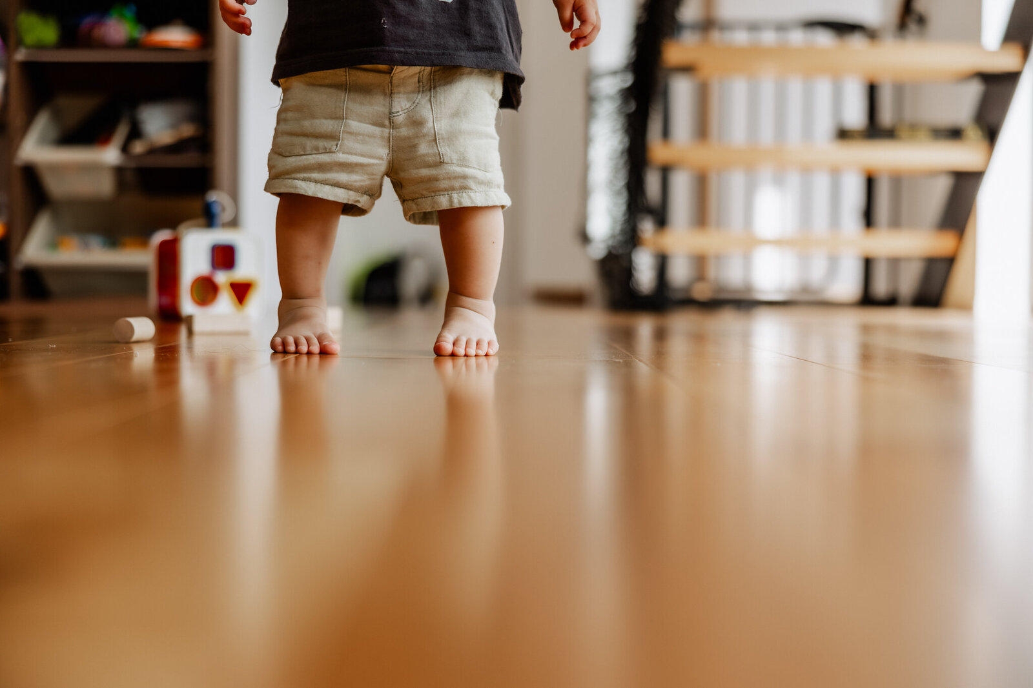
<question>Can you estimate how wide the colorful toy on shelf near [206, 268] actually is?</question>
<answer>0.18 metres</answer>
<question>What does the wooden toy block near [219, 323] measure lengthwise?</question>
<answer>0.09 metres</answer>
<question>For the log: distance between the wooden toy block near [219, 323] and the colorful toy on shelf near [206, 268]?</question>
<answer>0.29 metres</answer>
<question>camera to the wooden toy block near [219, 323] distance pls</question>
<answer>2.02 metres</answer>
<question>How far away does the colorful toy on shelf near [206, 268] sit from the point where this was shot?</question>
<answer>2.29 metres</answer>
